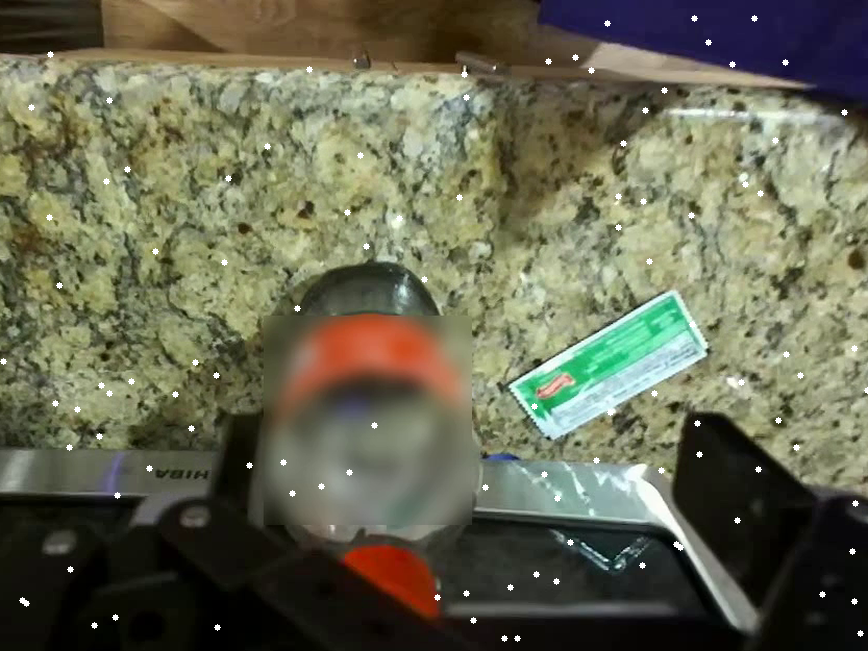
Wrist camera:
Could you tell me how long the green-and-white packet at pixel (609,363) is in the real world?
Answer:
It's about 0.096 m long.
